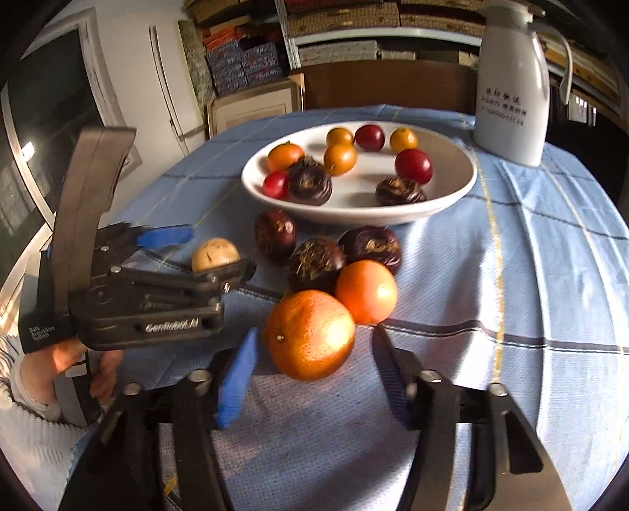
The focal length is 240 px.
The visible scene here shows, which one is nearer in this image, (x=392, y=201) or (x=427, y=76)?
(x=392, y=201)

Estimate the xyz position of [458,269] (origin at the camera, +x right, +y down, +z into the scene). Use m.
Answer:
(0.105, 0.001, 0.158)

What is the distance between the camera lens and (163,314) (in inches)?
3.82

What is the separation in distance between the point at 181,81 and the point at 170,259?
145.2cm

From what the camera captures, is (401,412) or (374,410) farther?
(374,410)

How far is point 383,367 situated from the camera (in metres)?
0.095

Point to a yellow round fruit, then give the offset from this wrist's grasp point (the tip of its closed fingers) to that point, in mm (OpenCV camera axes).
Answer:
(215, 254), offset (-76, -46, 40)

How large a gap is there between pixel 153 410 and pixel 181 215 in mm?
288

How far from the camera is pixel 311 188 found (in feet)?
0.671

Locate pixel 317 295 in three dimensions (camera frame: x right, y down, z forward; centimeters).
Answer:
(0.1, 1.3, 11.8)

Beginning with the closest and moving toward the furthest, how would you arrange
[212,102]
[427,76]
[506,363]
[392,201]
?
[506,363] < [392,201] < [427,76] < [212,102]

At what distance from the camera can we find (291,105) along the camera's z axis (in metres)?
1.013

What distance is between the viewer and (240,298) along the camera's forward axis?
6.93 inches

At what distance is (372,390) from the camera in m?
0.116

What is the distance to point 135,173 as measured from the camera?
94.9 cm

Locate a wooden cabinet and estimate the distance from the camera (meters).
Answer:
(252, 106), 1.073 meters

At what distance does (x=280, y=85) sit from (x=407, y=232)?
120.8 cm

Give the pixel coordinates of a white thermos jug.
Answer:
(511, 87)

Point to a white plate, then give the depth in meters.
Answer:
(444, 204), 0.157 meters

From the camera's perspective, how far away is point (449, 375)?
11.0 cm

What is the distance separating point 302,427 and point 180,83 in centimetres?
164.1
